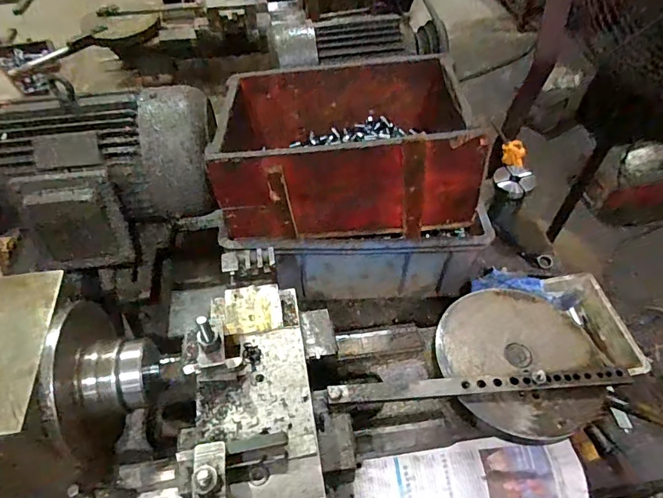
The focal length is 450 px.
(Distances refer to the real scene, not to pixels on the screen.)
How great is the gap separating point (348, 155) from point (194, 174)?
216 millimetres

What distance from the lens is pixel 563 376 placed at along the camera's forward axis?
500 millimetres

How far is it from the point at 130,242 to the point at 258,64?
975mm

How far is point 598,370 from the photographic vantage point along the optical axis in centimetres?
50.4

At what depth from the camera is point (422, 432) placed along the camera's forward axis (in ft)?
1.593

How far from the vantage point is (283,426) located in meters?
0.415

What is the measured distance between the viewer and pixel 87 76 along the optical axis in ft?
3.988

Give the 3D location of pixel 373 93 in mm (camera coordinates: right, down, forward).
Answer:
(68, -256, 761)

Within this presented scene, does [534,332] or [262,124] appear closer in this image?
[534,332]

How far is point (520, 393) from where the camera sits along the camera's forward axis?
0.496 metres

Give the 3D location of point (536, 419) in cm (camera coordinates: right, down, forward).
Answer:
(22.0, 18.3, 48.2)

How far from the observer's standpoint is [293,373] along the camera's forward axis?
453 mm

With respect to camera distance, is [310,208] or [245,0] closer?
[310,208]

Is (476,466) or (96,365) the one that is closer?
(96,365)

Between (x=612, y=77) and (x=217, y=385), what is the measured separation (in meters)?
2.256

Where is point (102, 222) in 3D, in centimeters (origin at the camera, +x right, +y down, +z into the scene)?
(-30.4, -3.4, 58.6)

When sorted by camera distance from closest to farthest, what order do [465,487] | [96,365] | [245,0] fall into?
1. [96,365]
2. [465,487]
3. [245,0]

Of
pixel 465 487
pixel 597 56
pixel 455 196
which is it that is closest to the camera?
pixel 465 487

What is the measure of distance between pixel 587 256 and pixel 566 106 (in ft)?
2.593

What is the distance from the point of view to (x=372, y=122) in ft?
2.540

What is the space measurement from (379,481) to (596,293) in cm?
44.5

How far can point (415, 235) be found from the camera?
651 mm

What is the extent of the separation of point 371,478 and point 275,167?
1.331ft
